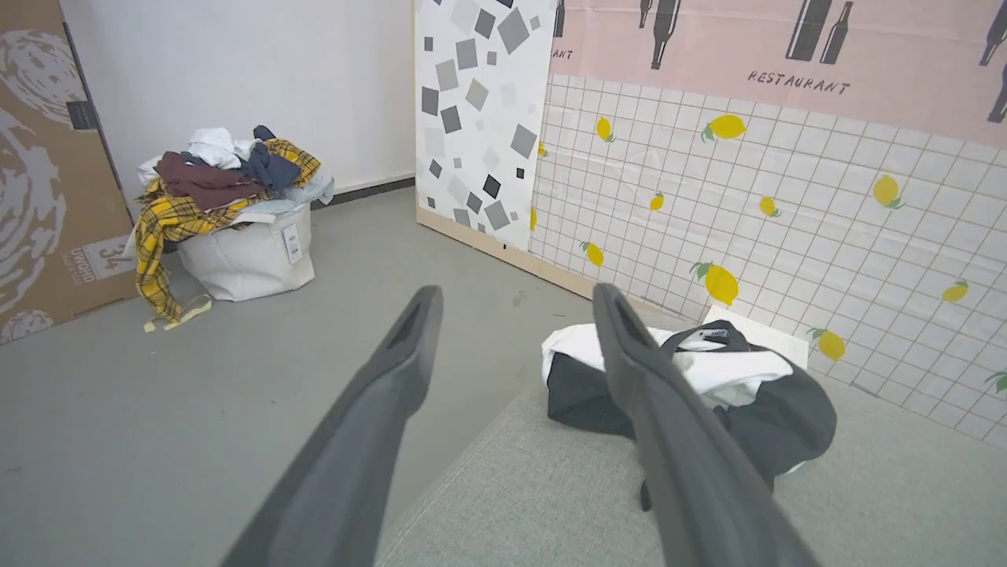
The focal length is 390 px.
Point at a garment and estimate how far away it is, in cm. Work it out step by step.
Location: (215, 186)
Edge pixels: (158, 172), (246, 197)
Span in pixels = √((246 − 158)² + (197 − 172)²) = 91 px
Actual span ≈ 20.1 cm
Depth = focal length × actual span ÷ span in pixels = 390 × 20.1 ÷ 91 = 86.1 cm
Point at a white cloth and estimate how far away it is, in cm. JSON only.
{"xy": [714, 371], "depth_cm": 31.3}
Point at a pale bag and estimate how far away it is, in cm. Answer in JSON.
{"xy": [249, 262], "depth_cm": 100.4}
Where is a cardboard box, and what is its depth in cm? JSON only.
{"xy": [75, 286], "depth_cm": 90.8}
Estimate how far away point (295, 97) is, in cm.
136.6
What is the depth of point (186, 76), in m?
1.109
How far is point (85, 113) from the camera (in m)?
0.797
